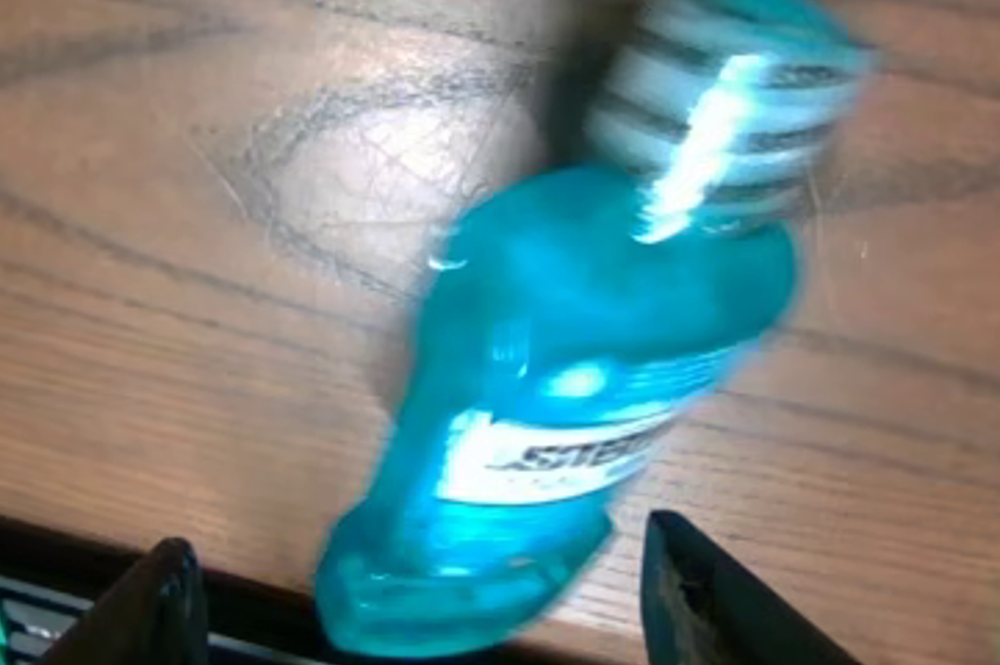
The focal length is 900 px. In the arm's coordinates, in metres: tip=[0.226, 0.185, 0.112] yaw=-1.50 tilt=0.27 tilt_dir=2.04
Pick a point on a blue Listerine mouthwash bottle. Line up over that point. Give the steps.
Blue Listerine mouthwash bottle: pixel (616, 278)
Going straight down, the gripper lands at: (542, 146)
Offset right in the picture ≈ 0.019 m
Offset up in the picture ≈ 0.001 m
Picture right, in the arm's axes = (cos(yaw), sin(yaw)) = (cos(-1.50), sin(-1.50)) = (0.071, -0.997)
Picture up, in the arm's axes = (-sin(yaw), cos(yaw)) = (0.997, 0.071)
Move = offset right * picture right + offset up * picture up = 0.019 * (0.071, -0.997) + 0.001 * (0.997, 0.071) = (0.002, -0.019) m
Target = tip + move = (0.226, 0.185) + (0.002, -0.019) = (0.228, 0.166) m
Length of the move = sqrt(0.002^2 + (-0.019)^2) = 0.019 m
Lined up before the move (within 0.02 m)? 0.019 < 0.02, so yes
